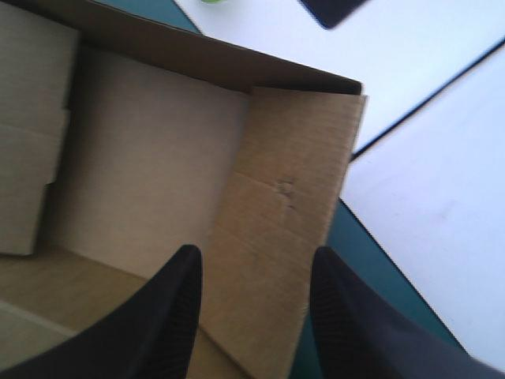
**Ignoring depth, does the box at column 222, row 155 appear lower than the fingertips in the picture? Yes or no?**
No.

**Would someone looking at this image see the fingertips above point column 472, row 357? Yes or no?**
Yes.

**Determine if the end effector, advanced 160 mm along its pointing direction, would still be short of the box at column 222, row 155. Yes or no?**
yes

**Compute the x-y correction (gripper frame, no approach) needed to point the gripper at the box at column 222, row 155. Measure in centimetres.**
Shift 2.9 cm to the left and 3.7 cm down.

